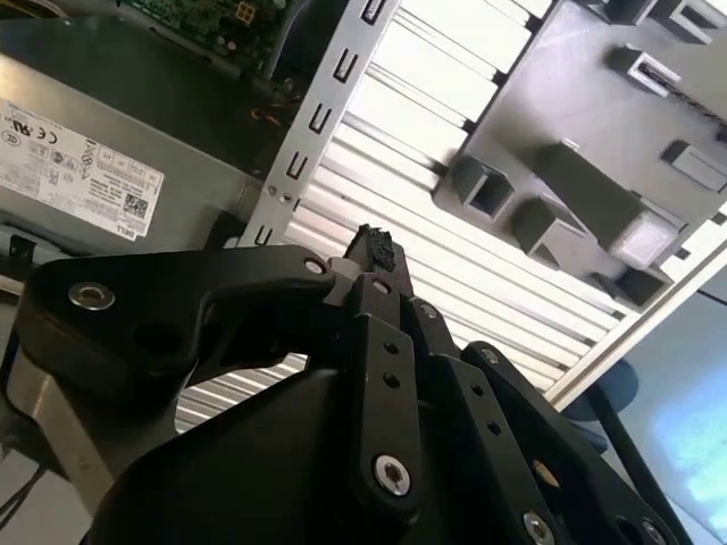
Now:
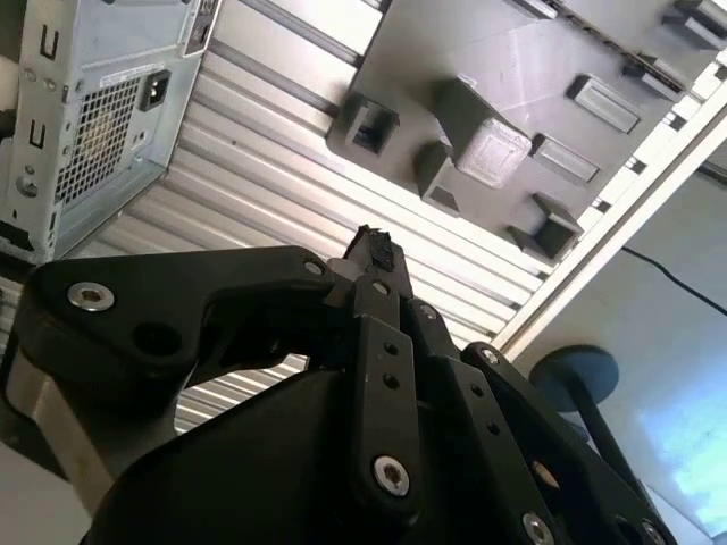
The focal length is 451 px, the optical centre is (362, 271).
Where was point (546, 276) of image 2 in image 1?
[622, 316]
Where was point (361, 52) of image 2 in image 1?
[473, 119]
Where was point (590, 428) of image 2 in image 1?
[611, 437]
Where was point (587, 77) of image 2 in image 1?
[685, 144]
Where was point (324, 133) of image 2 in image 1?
[430, 189]
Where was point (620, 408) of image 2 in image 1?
[639, 416]
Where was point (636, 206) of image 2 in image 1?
[714, 253]
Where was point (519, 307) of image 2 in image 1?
[593, 343]
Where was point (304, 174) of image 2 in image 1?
[407, 226]
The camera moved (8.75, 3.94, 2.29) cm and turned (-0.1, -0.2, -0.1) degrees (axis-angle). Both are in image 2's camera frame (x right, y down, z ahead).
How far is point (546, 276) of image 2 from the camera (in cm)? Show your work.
Match in image 1: (622, 316)
Lens distortion: small
With the camera's turn undone = (622, 316) rotated by (0.1, 0.2, 0.1) degrees = (624, 316)
Shift in x = 624 - 546 = 78 px
Pixels from centre = 624 - 362 = 262 px
Depth = (focal length * move right - pixels from centre * move ahead) / shift = (451 * 8.75 - 262 * 2.29) / 78 = (3946.25 - 599.98) / 78 = 3346.27 / 78 = 42.9 cm
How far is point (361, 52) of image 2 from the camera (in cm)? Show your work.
Match in image 1: (473, 119)
Lens distortion: small
With the camera's turn undone = (473, 119) rotated by (0.1, 0.2, 0.1) degrees = (475, 118)
Shift in x = 475 - 361 = 114 px
Pixels from centre = 475 - 362 = 113 px
Depth = (focal length * move right - pixels from centre * move ahead) / shift = (451 * 8.75 - 113 * 2.29) / 114 = (3946.25 - 258.77) / 114 = 3687.48 / 114 = 32.3 cm
